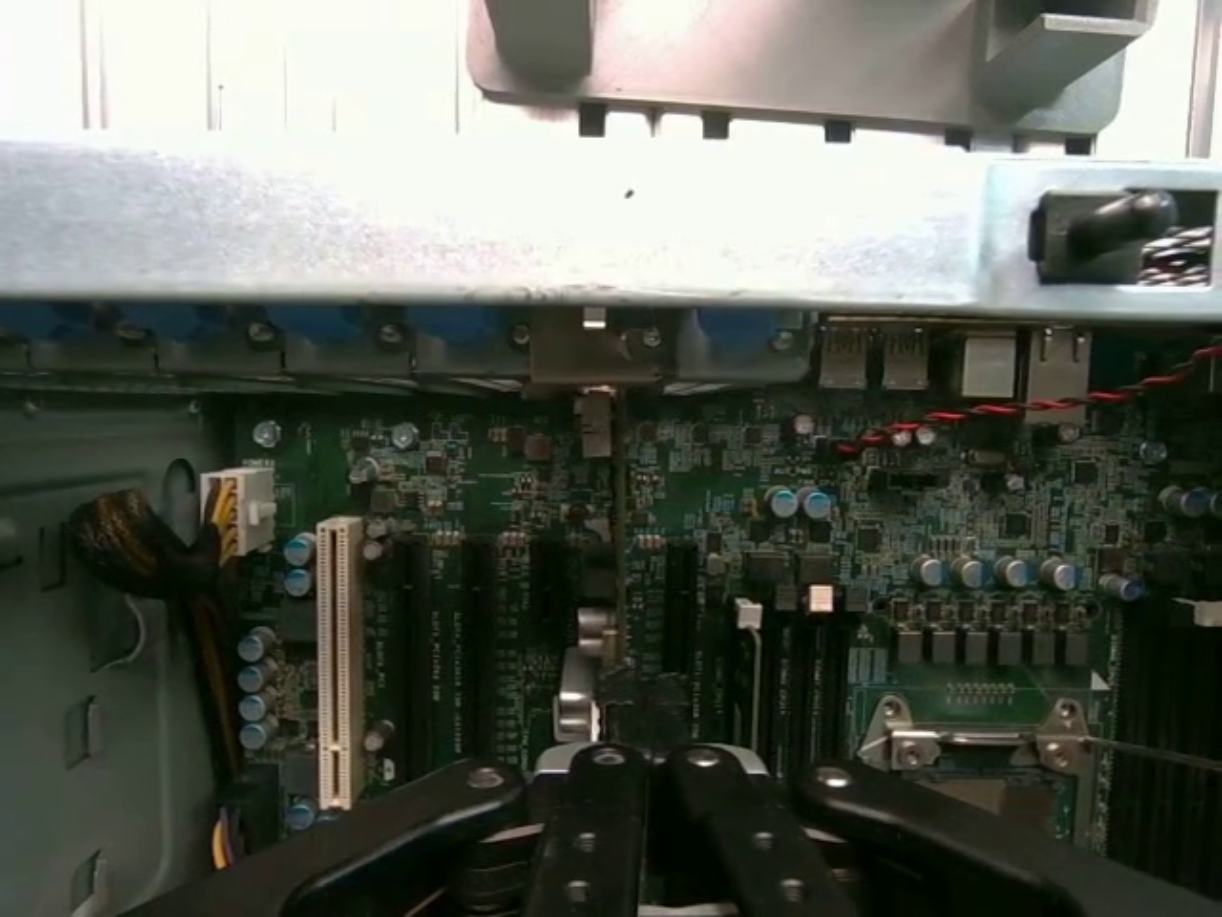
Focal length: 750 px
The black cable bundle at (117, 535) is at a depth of 16.1 centimeters.
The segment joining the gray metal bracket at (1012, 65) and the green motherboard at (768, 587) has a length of 17.3 centimeters.
